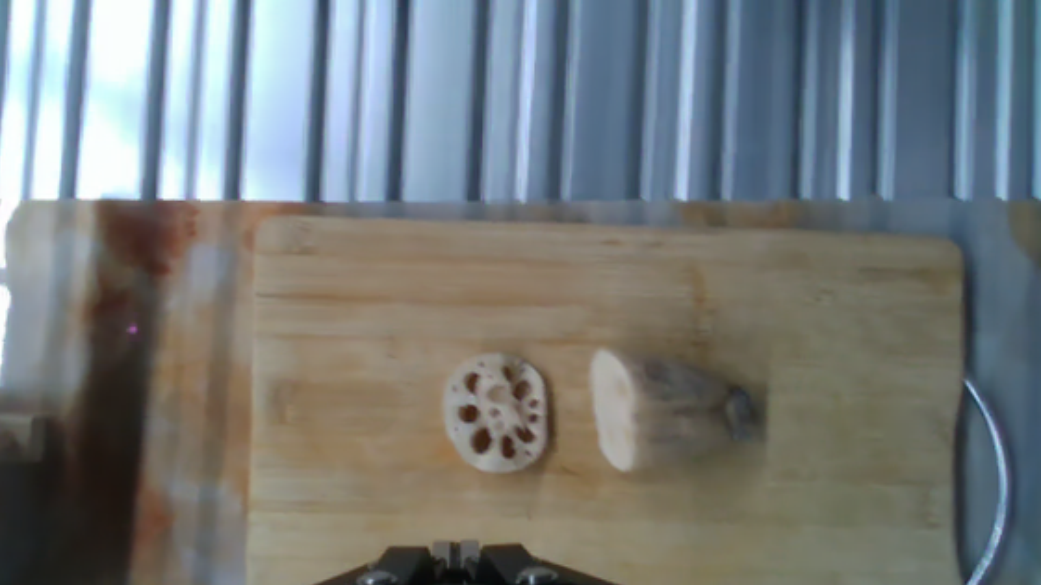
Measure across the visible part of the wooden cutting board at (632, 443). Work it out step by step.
Physical size ≈ 32.7 cm
Opposite edges: (255, 432), (951, 453)
Size in the image = sqrt((951 - 255)^2 + (453 - 432)^2) = 696 px
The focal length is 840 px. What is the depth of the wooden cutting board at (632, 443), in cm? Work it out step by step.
Depth = focal length * physical size / size in the image = 840 * 32.7 / 696 = 39.5 cm
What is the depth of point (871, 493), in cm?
39.5
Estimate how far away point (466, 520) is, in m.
0.391
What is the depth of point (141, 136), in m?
0.417
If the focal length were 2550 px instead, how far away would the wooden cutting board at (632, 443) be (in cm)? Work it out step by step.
Depth = focal length * physical size / size in the image = 2550 * 32.7 / 696 = 119.8 cm
